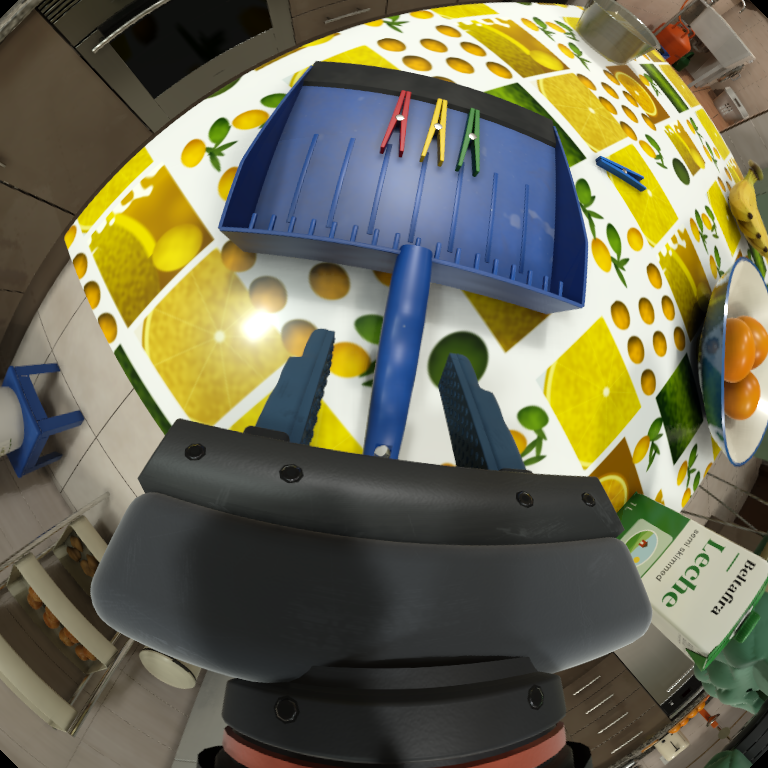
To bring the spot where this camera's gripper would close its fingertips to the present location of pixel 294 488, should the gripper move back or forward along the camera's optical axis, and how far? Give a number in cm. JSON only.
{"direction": "back", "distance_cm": 9.7}

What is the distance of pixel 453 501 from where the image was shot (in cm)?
6.0

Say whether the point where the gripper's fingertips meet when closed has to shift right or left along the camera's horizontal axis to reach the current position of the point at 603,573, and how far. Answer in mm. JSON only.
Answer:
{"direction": "right", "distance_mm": 43}

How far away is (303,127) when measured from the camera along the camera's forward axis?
0.643ft

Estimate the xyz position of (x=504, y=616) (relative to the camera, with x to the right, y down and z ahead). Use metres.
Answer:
(0.020, 0.038, 0.040)

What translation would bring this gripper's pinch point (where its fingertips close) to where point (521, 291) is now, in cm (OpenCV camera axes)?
(8.8, -4.9, 3.8)

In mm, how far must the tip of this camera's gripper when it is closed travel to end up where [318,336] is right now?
37

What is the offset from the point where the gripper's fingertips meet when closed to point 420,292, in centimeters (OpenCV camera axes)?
(1.8, -3.9, 1.8)

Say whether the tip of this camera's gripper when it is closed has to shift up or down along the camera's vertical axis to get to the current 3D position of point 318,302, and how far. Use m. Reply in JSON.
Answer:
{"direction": "up", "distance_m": 0.046}

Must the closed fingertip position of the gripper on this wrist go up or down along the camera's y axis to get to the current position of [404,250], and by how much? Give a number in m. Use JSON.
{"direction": "up", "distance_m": 0.064}

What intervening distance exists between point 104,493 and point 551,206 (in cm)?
158.8

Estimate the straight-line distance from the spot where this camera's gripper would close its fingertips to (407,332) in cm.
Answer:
2.6

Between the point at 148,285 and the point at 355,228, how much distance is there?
0.18 meters

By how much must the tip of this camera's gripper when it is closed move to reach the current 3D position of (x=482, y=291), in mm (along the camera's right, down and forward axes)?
(68, -55, 63)

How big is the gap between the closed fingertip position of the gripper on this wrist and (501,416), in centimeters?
6.2

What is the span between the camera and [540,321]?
0.767 ft

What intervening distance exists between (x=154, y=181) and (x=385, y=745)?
0.34 metres

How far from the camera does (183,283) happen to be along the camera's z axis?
0.21 metres

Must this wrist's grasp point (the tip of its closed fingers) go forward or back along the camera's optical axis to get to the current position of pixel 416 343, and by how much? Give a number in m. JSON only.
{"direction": "forward", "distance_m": 0.020}

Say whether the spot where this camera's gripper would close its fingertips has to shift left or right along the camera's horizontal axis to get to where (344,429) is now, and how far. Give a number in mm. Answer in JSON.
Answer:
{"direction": "left", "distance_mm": 31}
